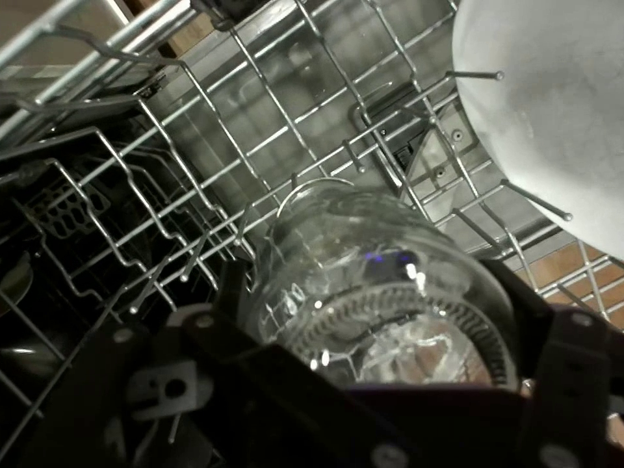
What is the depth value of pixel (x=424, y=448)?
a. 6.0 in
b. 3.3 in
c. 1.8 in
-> b. 3.3 in
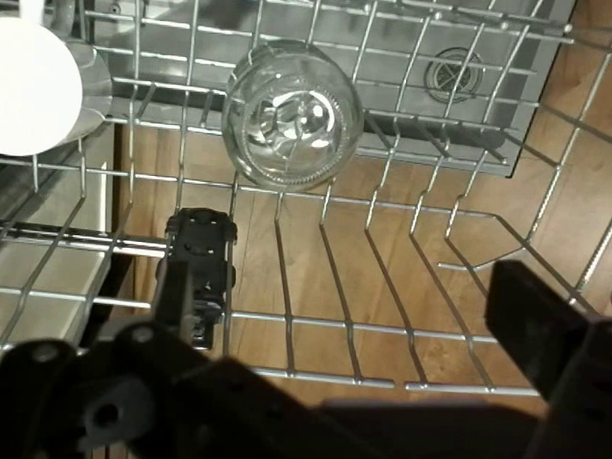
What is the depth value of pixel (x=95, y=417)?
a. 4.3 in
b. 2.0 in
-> a. 4.3 in
